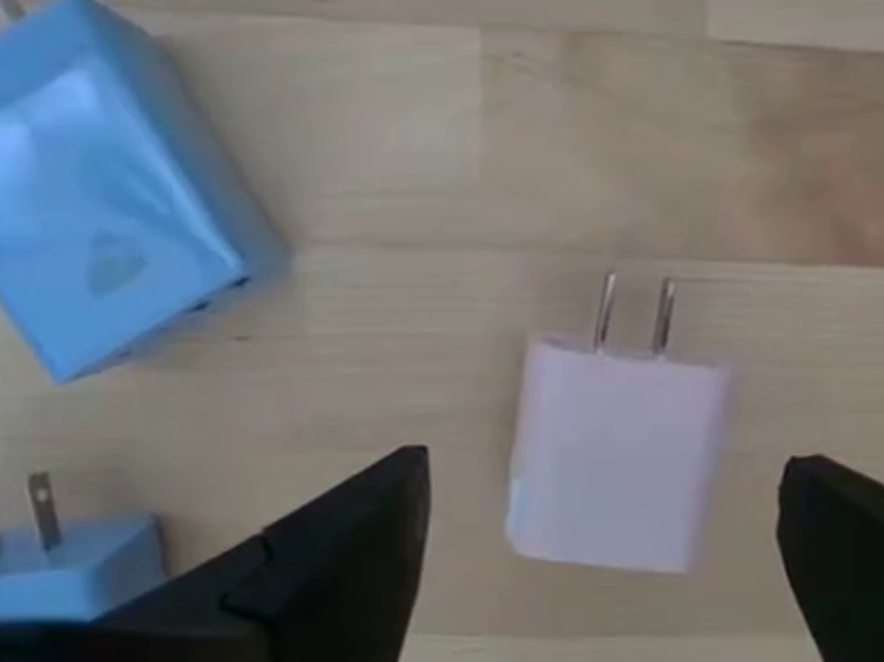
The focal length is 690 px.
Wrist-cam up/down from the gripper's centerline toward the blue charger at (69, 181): Up.
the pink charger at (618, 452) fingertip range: 1.2 inches.
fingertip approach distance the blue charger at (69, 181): 1.2 inches.
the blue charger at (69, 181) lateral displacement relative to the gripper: 3.8 inches left.
